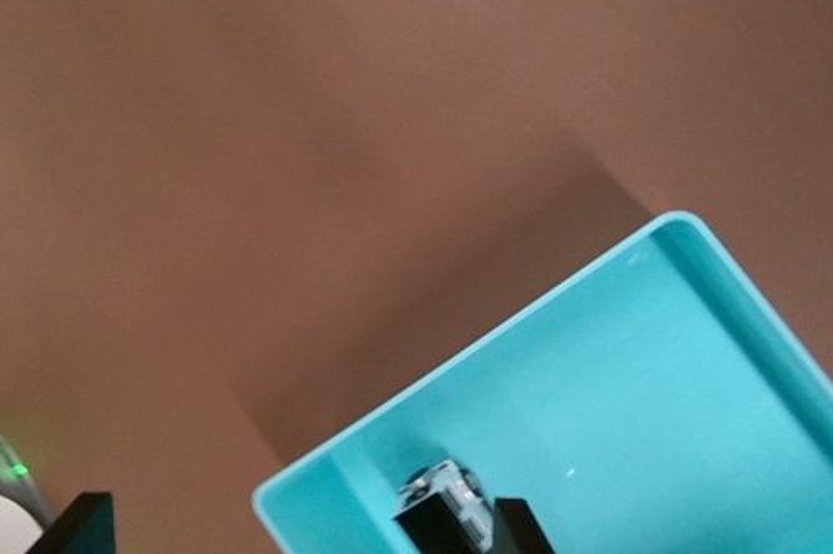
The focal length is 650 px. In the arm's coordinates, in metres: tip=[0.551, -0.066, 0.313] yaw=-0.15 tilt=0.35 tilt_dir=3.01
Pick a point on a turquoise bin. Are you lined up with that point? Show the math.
Turquoise bin: pixel (686, 456)
Spot straight below the gripper: (485, 307)
Gap right in the picture: about 0.135 m
Gap up in the picture: about -0.095 m
Picture right, in the arm's axes = (cos(yaw), sin(yaw)) = (cos(-0.15), sin(-0.15)) = (0.989, -0.149)
Picture up, in the arm's axes = (-sin(yaw), cos(yaw)) = (0.149, 0.989)
Move = gap right * picture right + gap up * picture up = 0.135 * (0.989, -0.149) + (-0.095) * (0.149, 0.989) = (0.119, -0.114) m
Target = tip + move = (0.551, -0.066) + (0.119, -0.114) = (0.670, -0.180) m
Length of the move = sqrt(0.119^2 + (-0.114)^2) = 0.165 m
Lined up (within 0.02 m)? 0.165 >= 0.02, so no
